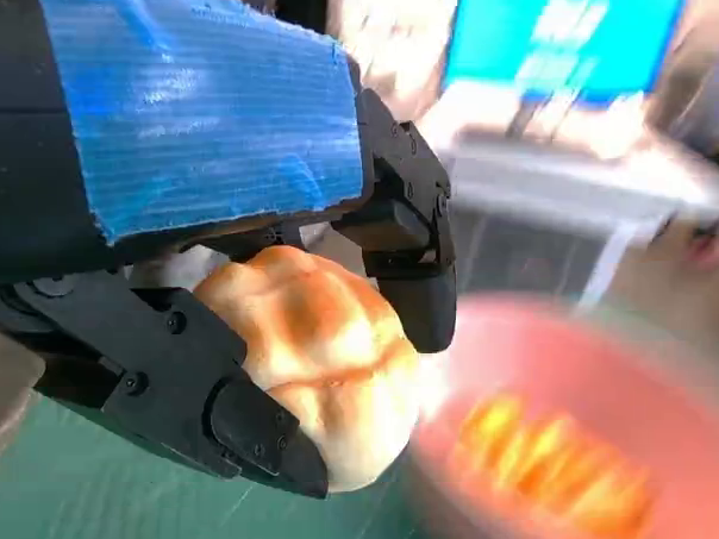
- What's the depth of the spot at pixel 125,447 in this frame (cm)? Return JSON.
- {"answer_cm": 29.0}
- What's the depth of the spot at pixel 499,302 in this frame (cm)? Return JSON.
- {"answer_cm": 33.8}
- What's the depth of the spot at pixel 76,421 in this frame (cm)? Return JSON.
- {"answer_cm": 29.9}
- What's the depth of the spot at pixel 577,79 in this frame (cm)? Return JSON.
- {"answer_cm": 110.6}
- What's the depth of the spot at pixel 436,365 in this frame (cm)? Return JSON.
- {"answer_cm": 31.4}
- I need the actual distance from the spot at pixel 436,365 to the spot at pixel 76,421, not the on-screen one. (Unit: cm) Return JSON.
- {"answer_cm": 23.8}
